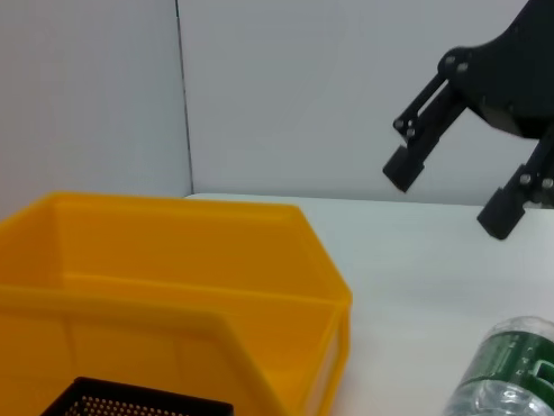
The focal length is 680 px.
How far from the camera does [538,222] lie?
2.313 ft

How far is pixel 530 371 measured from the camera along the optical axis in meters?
0.370

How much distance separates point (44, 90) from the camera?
538 millimetres

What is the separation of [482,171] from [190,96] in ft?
1.125

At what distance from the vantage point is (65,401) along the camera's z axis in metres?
0.277

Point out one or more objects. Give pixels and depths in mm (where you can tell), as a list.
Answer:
- trash can [133, 298]
- bottle [515, 389]: 358 mm

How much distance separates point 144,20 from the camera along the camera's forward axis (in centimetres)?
70.2

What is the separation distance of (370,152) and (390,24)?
0.467ft

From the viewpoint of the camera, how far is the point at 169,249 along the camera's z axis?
1.515ft

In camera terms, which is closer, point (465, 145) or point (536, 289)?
point (536, 289)

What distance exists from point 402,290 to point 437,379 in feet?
0.412

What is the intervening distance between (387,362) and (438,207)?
30.8cm

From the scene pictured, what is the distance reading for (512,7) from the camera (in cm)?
69.4

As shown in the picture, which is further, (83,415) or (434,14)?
(434,14)

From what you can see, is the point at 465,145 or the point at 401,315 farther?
the point at 465,145

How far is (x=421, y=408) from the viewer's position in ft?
1.426

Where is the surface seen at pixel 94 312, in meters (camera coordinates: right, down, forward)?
(-0.090, 0.051, 0.336)

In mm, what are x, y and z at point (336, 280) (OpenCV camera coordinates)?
(38, 46, 441)
